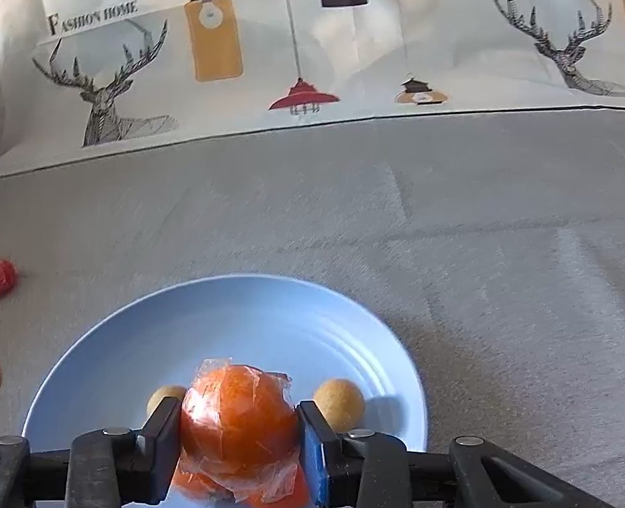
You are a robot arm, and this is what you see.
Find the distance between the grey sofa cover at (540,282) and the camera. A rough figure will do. About 31 cm.
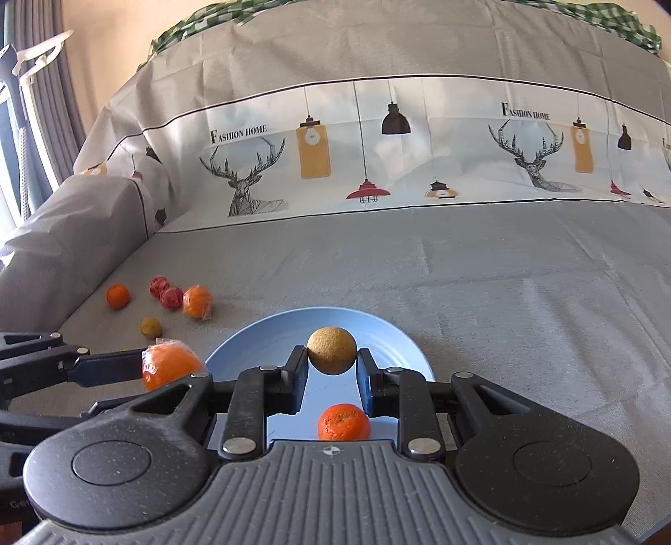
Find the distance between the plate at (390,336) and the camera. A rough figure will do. About 27 cm.
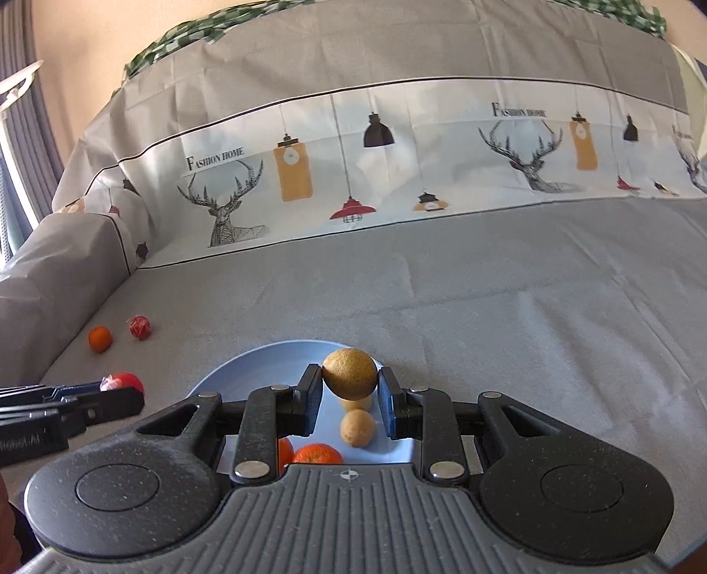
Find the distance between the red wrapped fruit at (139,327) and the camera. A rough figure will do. About 38 cm.
